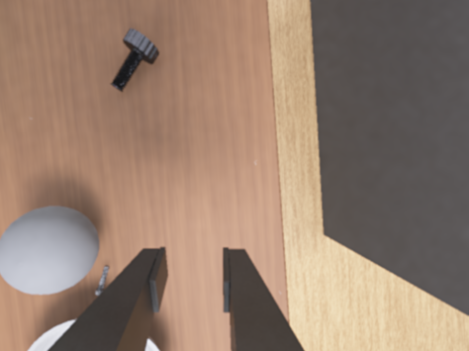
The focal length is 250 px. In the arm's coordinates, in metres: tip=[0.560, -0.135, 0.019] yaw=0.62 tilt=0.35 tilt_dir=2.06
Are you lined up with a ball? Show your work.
Ball: pixel (47, 250)
Going straight down, the gripper lands at: (200, 219)
Offset right in the image ≈ -0.086 m
Offset up in the image ≈ -0.006 m
Image right, in the arm's axes = (cos(yaw), sin(yaw)) = (cos(0.62), sin(0.62)) = (0.814, 0.581)
Image up, in the arm's axes = (-sin(yaw), cos(yaw)) = (-0.581, 0.814)
Move = offset right × image right + offset up × image up = -0.086 × (0.814, 0.581) + (-0.006) × (-0.581, 0.814) = (-0.067, -0.055) m
Goal = tip + move = (0.560, -0.135) + (-0.067, -0.055) = (0.493, -0.190) m
Length of the move = √((-0.067)² + (-0.055)²) = 0.087 m
Lined up (within 0.02 m)? 0.087 ≥ 0.02, so no
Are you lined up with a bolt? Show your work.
Bolt: pixel (102, 280)
Going straight down, the gripper lands at: (200, 219)
Offset right in the image ≈ -0.076 m
Offset up in the image ≈ -0.046 m
Image right, in the arm's axes = (cos(yaw), sin(yaw)) = (cos(0.62), sin(0.62)) = (0.814, 0.581)
Image up, in the arm's axes = (-sin(yaw), cos(yaw)) = (-0.581, 0.814)
Move = offset right × image right + offset up × image up = -0.076 × (0.814, 0.581) + (-0.046) × (-0.581, 0.814) = (-0.035, -0.082) m
Goal = tip + move = (0.560, -0.135) + (-0.035, -0.082) = (0.525, -0.217) m
Length of the move = √((-0.035)² + (-0.082)²) = 0.089 m
Lined up (within 0.02 m)? 0.089 ≥ 0.02, so no
